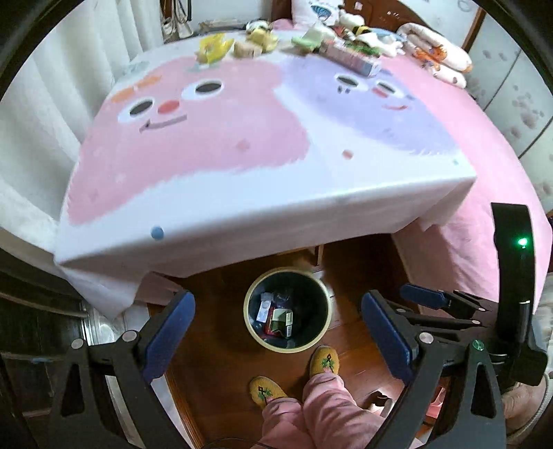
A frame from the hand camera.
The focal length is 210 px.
Give the depth of the spot at pixel (429, 219) relative to the camera. In inches, please. Number only.
Answer:
14.5
please estimate depth for the spot at pixel (152, 177)
In inches, please. Number only.
Answer:
7.5
Which has the larger distance to the camera, the spot at pixel (157, 107) or the spot at pixel (238, 407)?
Answer:
spot at pixel (238, 407)
I'm wondering how far the spot at pixel (238, 407) is from the spot at pixel (265, 194). In inches, please. Number only.
Answer:
32.3
I want to know how far the spot at pixel (429, 219) is from the spot at pixel (402, 192). In inches, please. Number only.
Answer:
9.2
